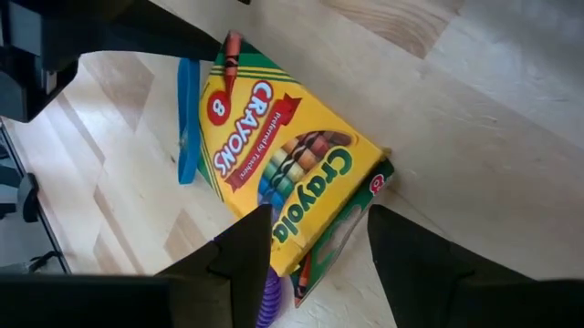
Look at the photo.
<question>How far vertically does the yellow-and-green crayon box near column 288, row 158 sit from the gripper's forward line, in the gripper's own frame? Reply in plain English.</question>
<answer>Jog 1.3 cm up.</answer>
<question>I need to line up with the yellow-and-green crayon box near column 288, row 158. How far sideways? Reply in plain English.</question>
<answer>I'd say 1.2 cm left.</answer>
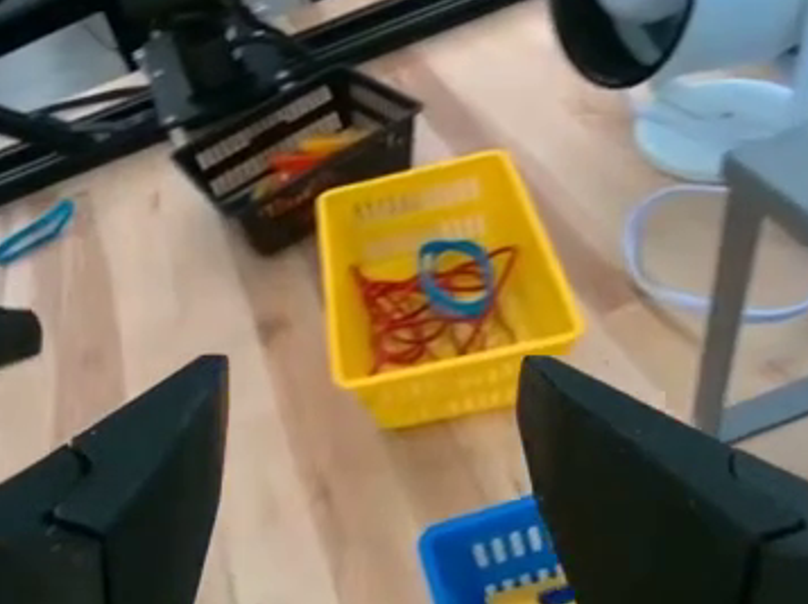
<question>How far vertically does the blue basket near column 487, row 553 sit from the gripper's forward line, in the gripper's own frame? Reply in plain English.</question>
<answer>Jog 14.4 cm down.</answer>
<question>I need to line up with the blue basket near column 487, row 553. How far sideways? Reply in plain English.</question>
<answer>I'd say 5.8 cm right.</answer>
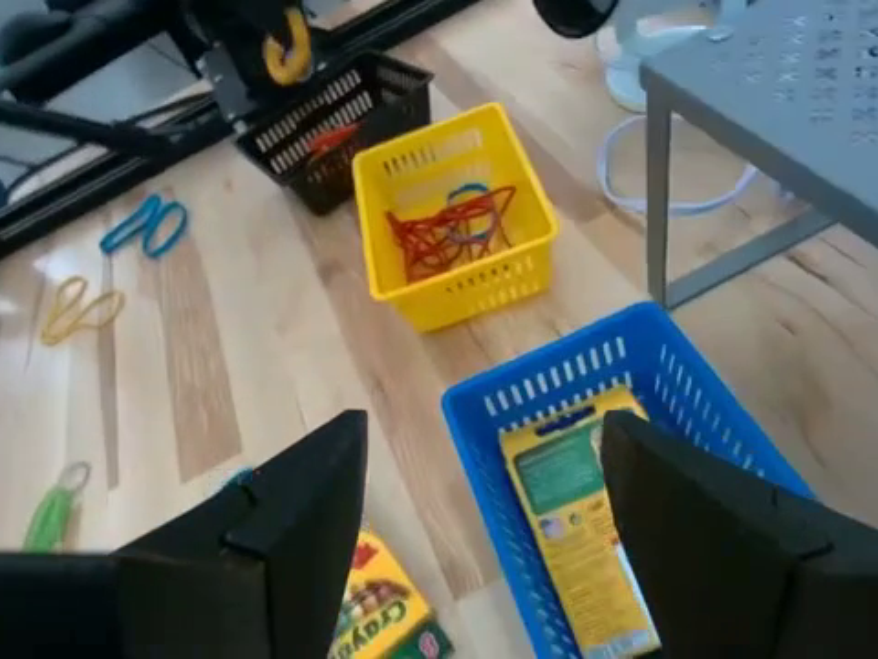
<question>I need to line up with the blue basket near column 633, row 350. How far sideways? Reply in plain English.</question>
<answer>I'd say 9.1 cm right.</answer>
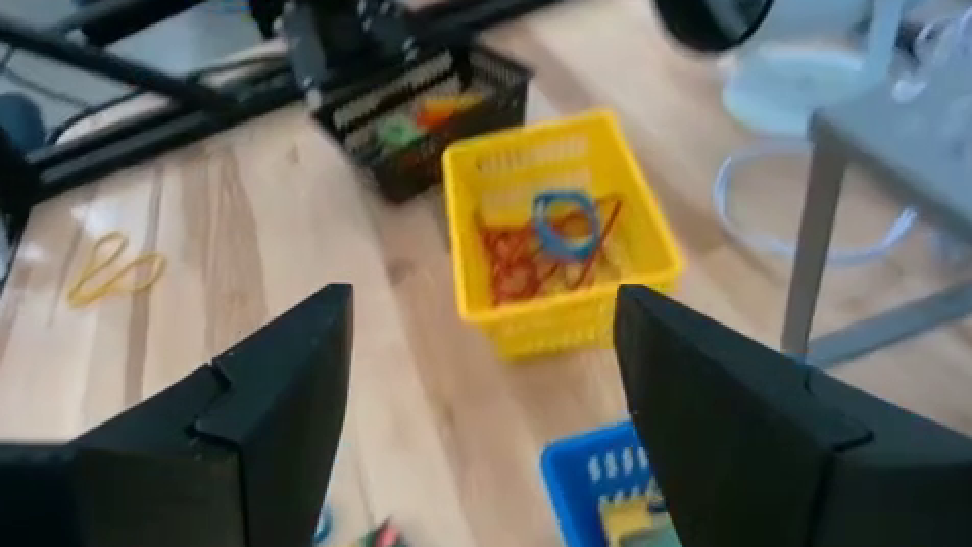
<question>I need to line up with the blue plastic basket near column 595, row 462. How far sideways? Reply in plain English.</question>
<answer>I'd say 6.1 cm right.</answer>
